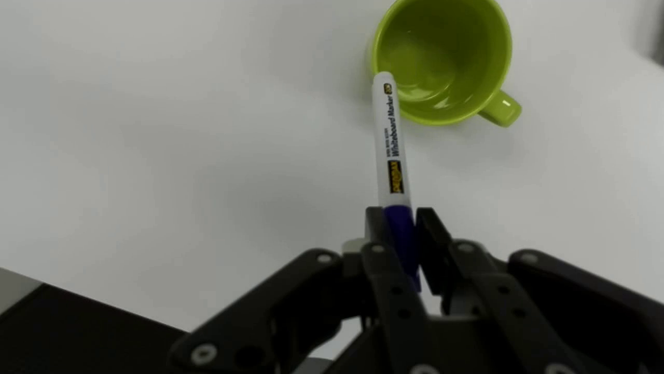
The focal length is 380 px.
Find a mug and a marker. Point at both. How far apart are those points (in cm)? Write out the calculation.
Mug: at (441, 44), depth ~ 29.6 cm
Marker: at (390, 151), depth ~ 18.5 cm
Difference across the image ~ 10.9 cm
Depth difference = 29.6 - 18.5 = 11.1 cm
Straight-line distance = sqrt(difference across the image**2 + depth difference**2) = sqrt(10.9**2 + 11.1**2) = 15.6 cm
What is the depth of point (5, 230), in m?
0.38
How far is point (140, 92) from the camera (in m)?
0.34
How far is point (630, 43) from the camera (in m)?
0.32
